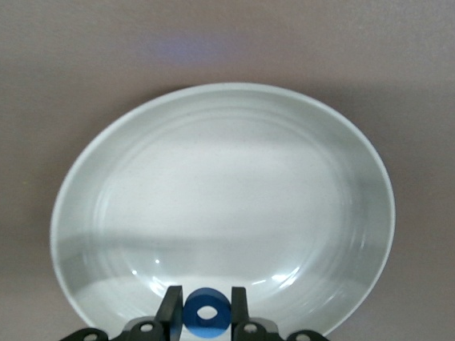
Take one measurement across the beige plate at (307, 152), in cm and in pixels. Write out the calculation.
True size ≈ 18.6 cm
Opposite edges: (54, 209), (395, 211)
Size in pixels = √((395 − 54)² + (211 − 209)²) = 341 px
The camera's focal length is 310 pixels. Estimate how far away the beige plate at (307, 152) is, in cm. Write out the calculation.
Distance = focal length × true size / size in pixels = 310 × 18.6 / 341 = 16.9 cm
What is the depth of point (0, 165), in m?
0.170
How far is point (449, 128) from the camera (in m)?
0.187
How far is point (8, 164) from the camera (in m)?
0.170
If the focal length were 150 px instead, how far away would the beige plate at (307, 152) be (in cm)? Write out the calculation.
Distance = focal length × true size / size in pixels = 150 × 18.6 / 341 = 8.2 cm
